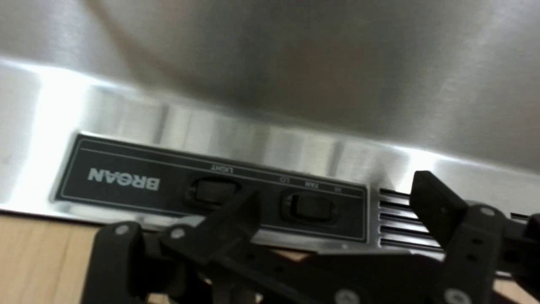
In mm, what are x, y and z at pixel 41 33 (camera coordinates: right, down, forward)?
(-97, -50, 130)

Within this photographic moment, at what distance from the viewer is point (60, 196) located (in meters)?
0.132

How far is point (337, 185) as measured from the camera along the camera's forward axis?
0.536 feet

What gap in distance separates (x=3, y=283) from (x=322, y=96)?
155 millimetres

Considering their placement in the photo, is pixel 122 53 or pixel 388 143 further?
pixel 388 143

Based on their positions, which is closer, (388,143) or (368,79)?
(368,79)

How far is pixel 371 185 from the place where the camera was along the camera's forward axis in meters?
0.168

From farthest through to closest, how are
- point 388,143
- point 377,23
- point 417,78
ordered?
point 388,143 > point 417,78 > point 377,23

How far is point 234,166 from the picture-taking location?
0.502ft

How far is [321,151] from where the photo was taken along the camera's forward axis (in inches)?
6.56

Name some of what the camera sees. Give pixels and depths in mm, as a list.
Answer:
- light switch (214, 190): 145 mm
- little black fan switch (312, 208): 153 mm
- thin black Broan panel (270, 199): 153 mm

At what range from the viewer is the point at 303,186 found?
15.9 cm

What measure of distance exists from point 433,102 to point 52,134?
17.8cm

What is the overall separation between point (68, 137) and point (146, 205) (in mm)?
47

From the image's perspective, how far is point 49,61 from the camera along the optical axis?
14.1 cm

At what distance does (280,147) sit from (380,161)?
5.9 cm

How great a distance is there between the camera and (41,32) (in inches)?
5.10

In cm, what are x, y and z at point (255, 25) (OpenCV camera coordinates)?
(-0.6, -5.1, 12.3)
